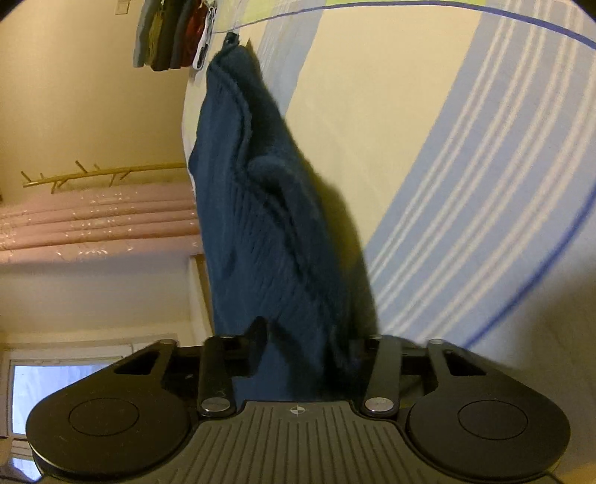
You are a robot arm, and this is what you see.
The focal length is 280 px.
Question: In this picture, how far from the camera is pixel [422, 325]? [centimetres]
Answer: 11.0 cm

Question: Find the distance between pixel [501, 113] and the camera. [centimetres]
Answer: 6.8 cm

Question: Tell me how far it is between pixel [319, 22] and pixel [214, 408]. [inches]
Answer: 9.7 in

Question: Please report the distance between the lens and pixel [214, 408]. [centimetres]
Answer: 5.6 cm

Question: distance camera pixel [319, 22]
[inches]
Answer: 6.3 in

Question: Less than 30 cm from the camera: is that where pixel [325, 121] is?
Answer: Yep

